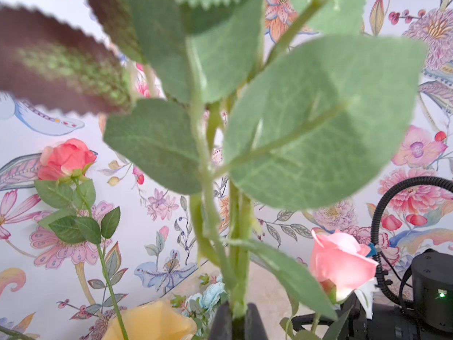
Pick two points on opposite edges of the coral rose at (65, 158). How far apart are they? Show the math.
True size ~ 5.1 cm
Edges: (62, 143), (69, 176)
Apparent size = sqrt((69 - 62)**2 + (176 - 143)**2) = 34 px
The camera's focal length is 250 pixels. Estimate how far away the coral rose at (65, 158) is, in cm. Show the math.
Depth = focal length * true size / apparent size = 250 * 5.1 / 34 = 37.5 cm
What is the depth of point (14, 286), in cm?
41.8
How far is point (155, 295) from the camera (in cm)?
68.7
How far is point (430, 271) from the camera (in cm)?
27.7
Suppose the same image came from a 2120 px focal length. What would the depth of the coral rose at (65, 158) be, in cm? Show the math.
Depth = focal length * true size / apparent size = 2120 * 5.1 / 34 = 318.0 cm
